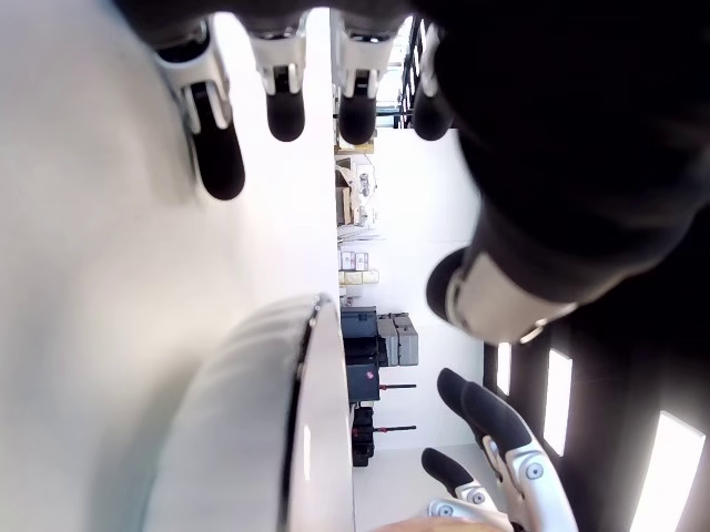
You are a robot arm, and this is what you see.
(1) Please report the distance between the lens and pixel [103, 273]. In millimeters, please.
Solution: 84
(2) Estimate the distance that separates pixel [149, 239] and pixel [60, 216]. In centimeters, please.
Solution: 3.7
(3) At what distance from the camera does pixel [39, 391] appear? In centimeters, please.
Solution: 6.1
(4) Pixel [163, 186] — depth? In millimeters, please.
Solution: 112
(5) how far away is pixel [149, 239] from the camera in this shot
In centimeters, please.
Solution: 10.5
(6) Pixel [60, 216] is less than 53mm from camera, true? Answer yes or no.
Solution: No.
